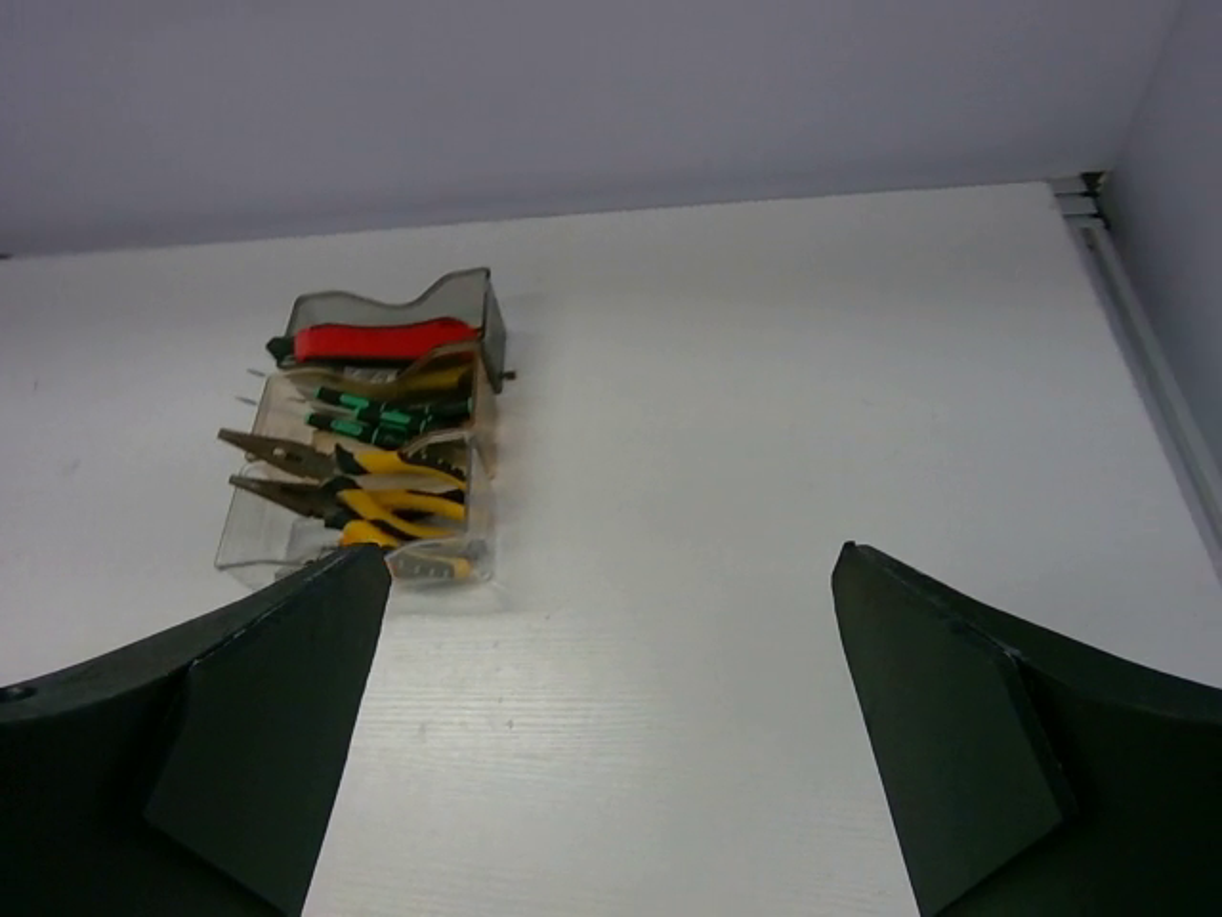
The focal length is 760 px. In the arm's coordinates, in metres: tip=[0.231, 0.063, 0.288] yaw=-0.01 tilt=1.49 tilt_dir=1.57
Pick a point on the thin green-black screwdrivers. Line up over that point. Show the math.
Thin green-black screwdrivers: at (373, 415)
Going straight down, the gripper lands at: (696, 831)
Error right in the picture ≈ -0.210 m
Error up in the picture ≈ 0.268 m
Picture right, in the arm's axes = (cos(yaw), sin(yaw)) = (cos(-0.01), sin(-0.01)) = (1.000, -0.010)
Picture up, in the arm's axes = (-sin(yaw), cos(yaw)) = (0.010, 1.000)
Move = error right · picture right + error up · picture up = -0.210 · (1.000, -0.010) + 0.268 · (0.010, 1.000) = (-0.207, 0.270) m
Target = tip + move = (0.231, 0.063) + (-0.207, 0.270) = (0.024, 0.333) m
Length of the move = √((-0.207)² + 0.270²) = 0.340 m
Lined up already (within 0.02 m)? 0.340 ≥ 0.02, so no
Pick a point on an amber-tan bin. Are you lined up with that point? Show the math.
Amber-tan bin: at (478, 430)
Going straight down, the gripper lands at: (696, 831)
Error right in the picture ≈ -0.127 m
Error up in the picture ≈ 0.240 m
Picture right, in the arm's axes = (cos(yaw), sin(yaw)) = (cos(-0.01), sin(-0.01)) = (1.000, -0.010)
Picture up, in the arm's axes = (-sin(yaw), cos(yaw)) = (0.010, 1.000)
Move = error right · picture right + error up · picture up = -0.127 · (1.000, -0.010) + 0.240 · (0.010, 1.000) = (-0.125, 0.241) m
Target = tip + move = (0.231, 0.063) + (-0.125, 0.241) = (0.106, 0.304) m
Length of the move = √((-0.125)² + 0.241²) = 0.271 m
Lined up (within 0.02 m)? 0.271 ≥ 0.02, so no
